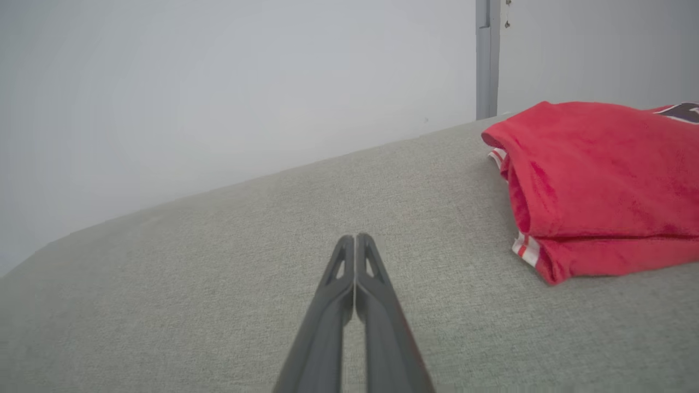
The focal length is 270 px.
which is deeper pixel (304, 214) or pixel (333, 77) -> Pixel (333, 77) is the farther one.
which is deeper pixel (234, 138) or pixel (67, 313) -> Pixel (234, 138) is the farther one.
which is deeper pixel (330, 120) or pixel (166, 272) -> Pixel (330, 120) is the farther one.
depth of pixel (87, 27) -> About 445 mm.
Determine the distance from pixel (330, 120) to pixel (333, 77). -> That's roughly 85 mm.
